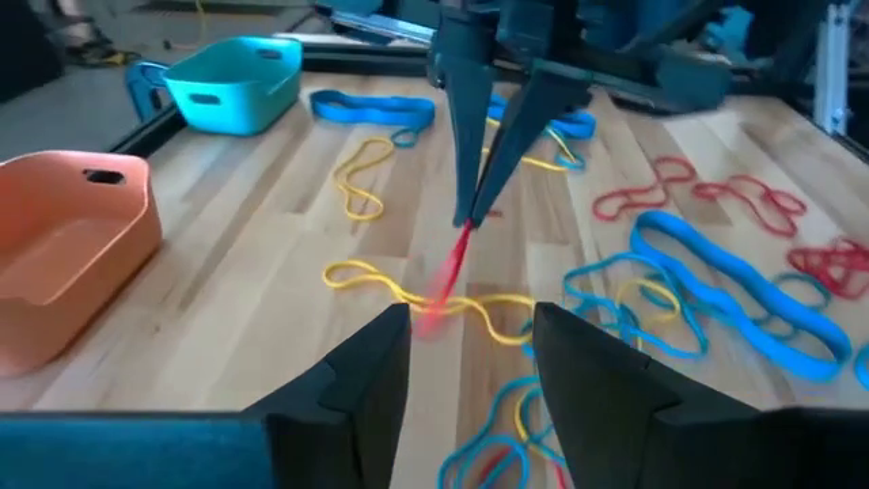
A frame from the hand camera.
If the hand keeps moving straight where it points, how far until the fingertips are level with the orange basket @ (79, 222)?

~22.3 centimeters

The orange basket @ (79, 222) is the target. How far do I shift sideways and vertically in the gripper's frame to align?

28.5 centimeters to the left / 4.0 centimeters down

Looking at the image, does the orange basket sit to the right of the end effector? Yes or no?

no

